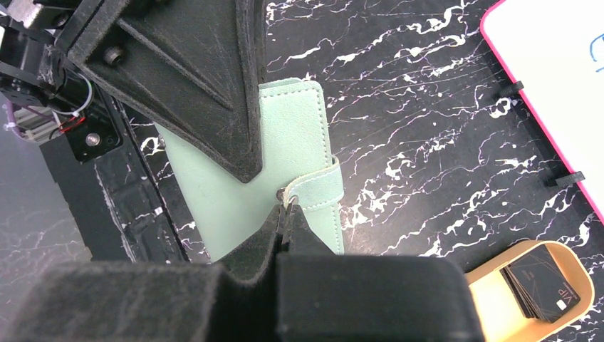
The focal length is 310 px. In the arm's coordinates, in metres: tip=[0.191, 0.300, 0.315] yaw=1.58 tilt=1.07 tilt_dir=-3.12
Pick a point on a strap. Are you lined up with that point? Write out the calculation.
Strap: pixel (318, 188)
Where the gripper would land if lowered vertically: (295, 227)
Offset right in the image ≈ 0.015 m
Offset up in the image ≈ 0.011 m
Image right, in the arm's axes = (cos(yaw), sin(yaw)) = (cos(1.58), sin(1.58)) = (-0.009, 1.000)
Image up, in the arm's axes = (-sin(yaw), cos(yaw)) = (-1.000, -0.009)
Move = offset right · image right + offset up · image up = 0.015 · (-0.009, 1.000) + 0.011 · (-1.000, -0.009) = (-0.011, 0.015) m
Goal = tip + move = (0.191, 0.300) + (-0.011, 0.015) = (0.180, 0.315) m
Distance to move = √((-0.011)² + 0.015²) = 0.019 m
Lined up (within 0.02 m)? 0.019 < 0.02, so yes
